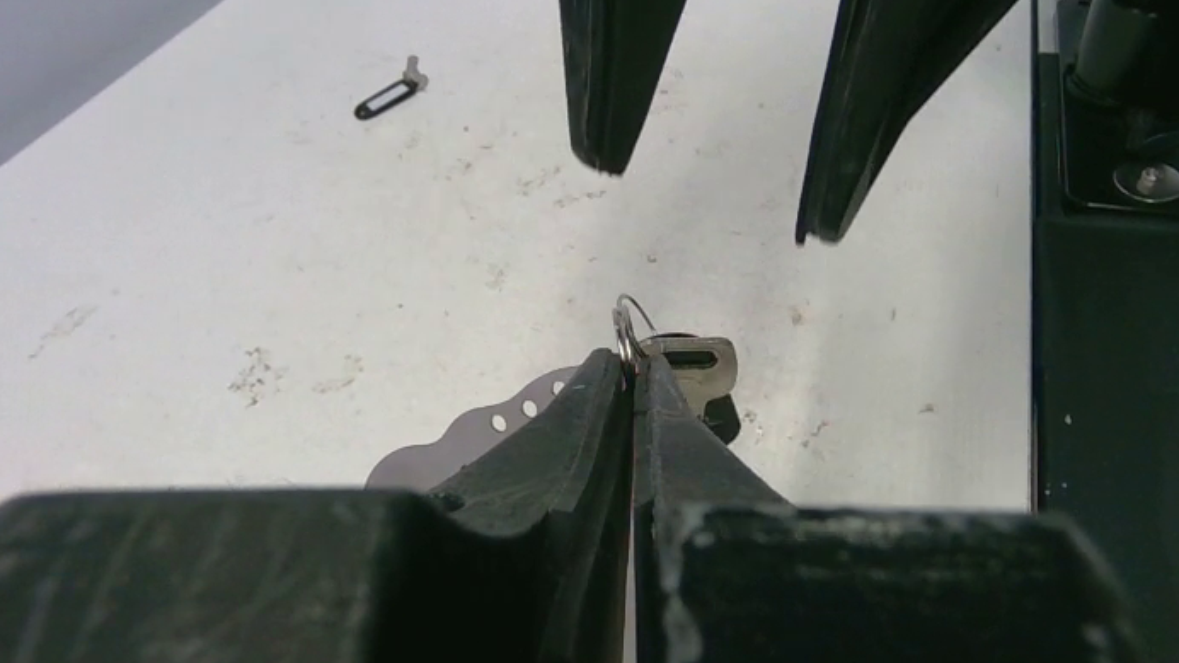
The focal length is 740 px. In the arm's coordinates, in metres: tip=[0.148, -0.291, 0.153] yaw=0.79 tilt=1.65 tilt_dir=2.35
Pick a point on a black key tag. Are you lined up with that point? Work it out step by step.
Black key tag: at (408, 86)
Spot straight below the gripper: (702, 622)
Gap right in the picture ≈ -0.198 m
Gap up in the picture ≈ 0.374 m
Picture right, in the arm's axes = (cos(yaw), sin(yaw)) = (cos(0.79), sin(0.79)) = (0.704, 0.710)
Picture up, in the arm's axes = (-sin(yaw), cos(yaw)) = (-0.710, 0.704)
Move = gap right × picture right + gap up × picture up = -0.198 × (0.704, 0.710) + 0.374 × (-0.710, 0.704) = (-0.405, 0.123) m
Goal = tip + move = (0.148, -0.291) + (-0.405, 0.123) = (-0.257, -0.168) m
Distance to move = √((-0.405)² + 0.123²) = 0.423 m
Lined up (within 0.02 m)? 0.423 ≥ 0.02, so no
